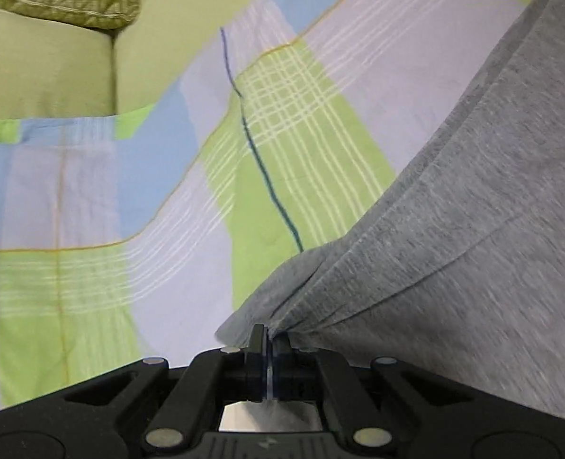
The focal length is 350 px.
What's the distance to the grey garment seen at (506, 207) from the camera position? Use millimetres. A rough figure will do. The range from the camera to the grey garment seen at (506, 207) is 143 mm.
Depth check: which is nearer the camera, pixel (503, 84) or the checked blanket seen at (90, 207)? Between pixel (503, 84) and the checked blanket seen at (90, 207), the lens is nearest to pixel (503, 84).
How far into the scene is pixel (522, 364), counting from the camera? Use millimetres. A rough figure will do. In camera coordinates, pixel (522, 364) has a depth of 126 mm.
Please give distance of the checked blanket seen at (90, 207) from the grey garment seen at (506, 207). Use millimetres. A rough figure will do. The estimated distance from the grey garment seen at (506, 207) to the checked blanket seen at (90, 207) is 412 mm.
